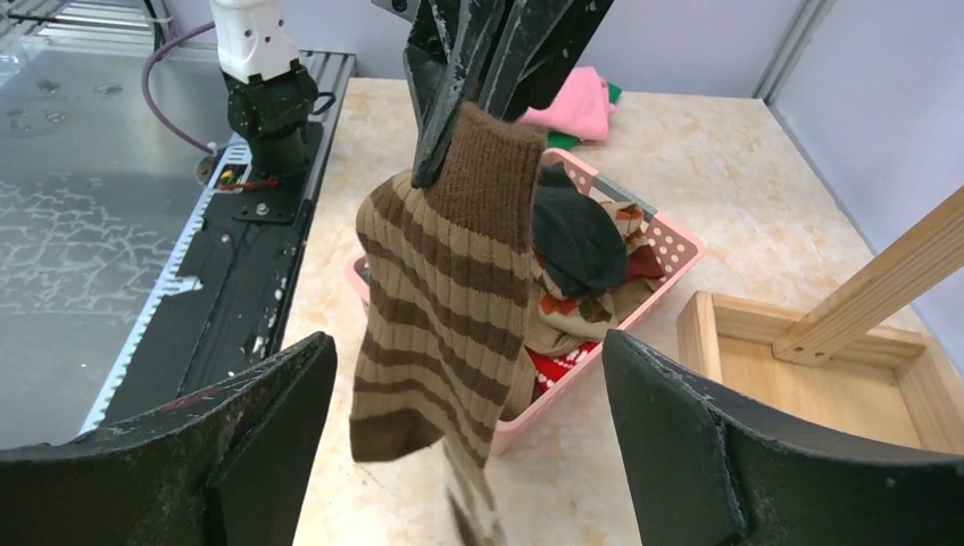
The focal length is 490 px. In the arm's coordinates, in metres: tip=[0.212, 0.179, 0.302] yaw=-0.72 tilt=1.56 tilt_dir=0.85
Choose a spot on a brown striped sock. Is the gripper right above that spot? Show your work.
Brown striped sock: at (443, 233)
Going straight down, the gripper lands at: (469, 344)
Offset right in the image ≈ -0.010 m
Offset up in the image ≈ 0.014 m
Image right, in the arm's axes = (cos(yaw), sin(yaw)) = (cos(-0.72), sin(-0.72)) = (0.752, -0.659)
Image up, in the arm's axes = (-sin(yaw), cos(yaw)) = (0.659, 0.752)
Move = offset right · image right + offset up · image up = -0.010 · (0.752, -0.659) + 0.014 · (0.659, 0.752) = (0.002, 0.017) m
New position = tip + move = (0.212, 0.179) + (0.002, 0.017) = (0.214, 0.196) m
Length of the move = √(0.002² + 0.017²) = 0.017 m
Lined up (within 0.02 m)? 0.017 < 0.02, so yes
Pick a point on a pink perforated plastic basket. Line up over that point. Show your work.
Pink perforated plastic basket: at (678, 247)
Going straight down, the gripper lands at: (469, 344)
Offset right in the image ≈ 0.231 m
Offset up in the image ≈ 0.263 m
Image right, in the arm's axes = (cos(yaw), sin(yaw)) = (cos(-0.72), sin(-0.72)) = (0.752, -0.659)
Image up, in the arm's axes = (-sin(yaw), cos(yaw)) = (0.659, 0.752)
Move = offset right · image right + offset up · image up = 0.231 · (0.752, -0.659) + 0.263 · (0.659, 0.752) = (0.347, 0.046) m
New position = tip + move = (0.212, 0.179) + (0.347, 0.046) = (0.559, 0.225) m
Length of the move = √(0.347² + 0.046²) = 0.350 m
Lined up already (within 0.02 m)? 0.350 ≥ 0.02, so no
